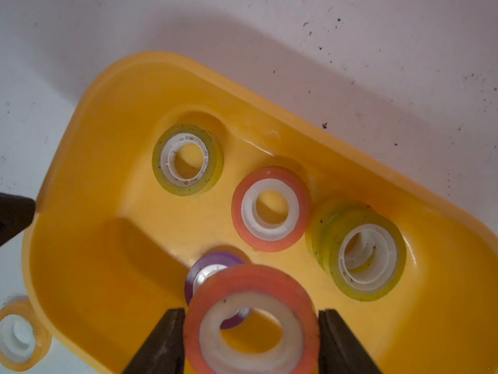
Suppose the image is cut in two down the middle and only the right piece is saved. Is the part of the storage box at (451, 307) in the saved piece?

Yes

Dragging both straight at the camera, does the orange tape roll at (251, 276) reach it before the purple roll at (209, 265)?

Yes

